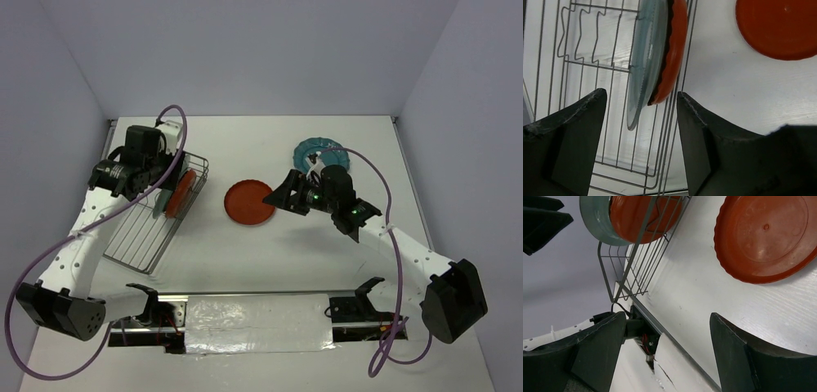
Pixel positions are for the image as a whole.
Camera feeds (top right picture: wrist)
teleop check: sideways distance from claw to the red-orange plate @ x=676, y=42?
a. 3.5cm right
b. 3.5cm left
a
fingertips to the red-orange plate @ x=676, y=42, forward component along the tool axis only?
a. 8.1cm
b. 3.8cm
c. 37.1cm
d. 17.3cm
a
